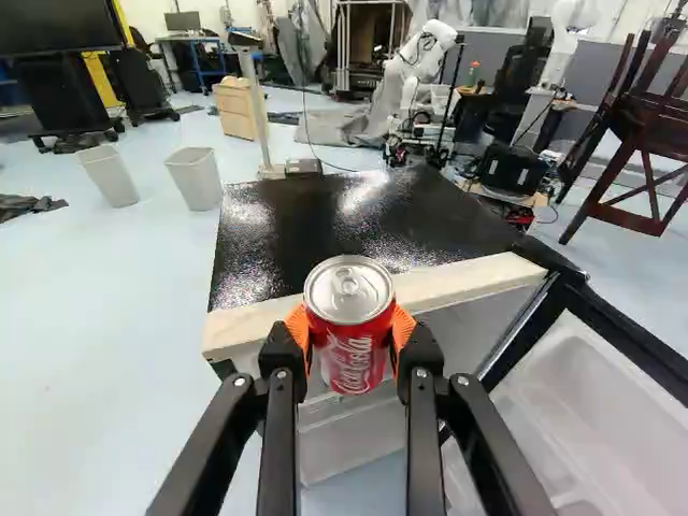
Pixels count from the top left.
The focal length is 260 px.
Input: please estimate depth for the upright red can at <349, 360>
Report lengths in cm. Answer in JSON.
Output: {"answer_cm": 16.9}
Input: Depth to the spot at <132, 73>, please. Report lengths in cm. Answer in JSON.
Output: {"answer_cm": 329.6}
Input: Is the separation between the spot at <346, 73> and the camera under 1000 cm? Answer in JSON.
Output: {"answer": true}
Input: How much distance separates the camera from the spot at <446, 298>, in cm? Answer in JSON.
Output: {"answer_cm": 31.1}
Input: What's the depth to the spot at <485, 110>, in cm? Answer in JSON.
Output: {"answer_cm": 230.8}
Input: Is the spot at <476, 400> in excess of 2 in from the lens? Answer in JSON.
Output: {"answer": true}
